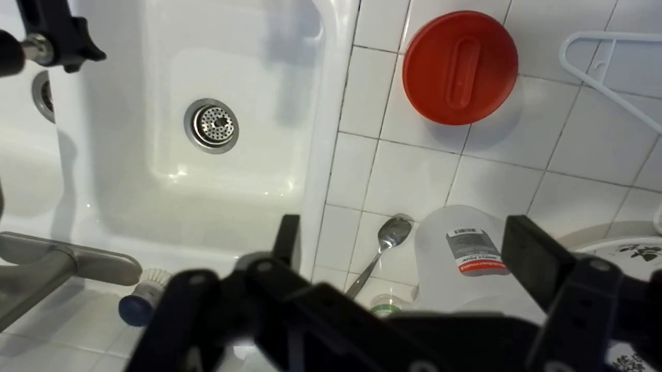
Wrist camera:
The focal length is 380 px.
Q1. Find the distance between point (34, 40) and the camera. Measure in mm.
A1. 247 mm.

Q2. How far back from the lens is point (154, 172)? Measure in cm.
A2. 75.2 cm.

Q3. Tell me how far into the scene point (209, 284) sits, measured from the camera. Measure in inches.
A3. 4.1 in.

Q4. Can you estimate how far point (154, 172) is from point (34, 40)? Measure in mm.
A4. 534 mm.

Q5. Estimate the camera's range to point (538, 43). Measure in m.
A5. 0.448 m.

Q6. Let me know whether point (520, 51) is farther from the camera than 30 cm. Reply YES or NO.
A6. YES.

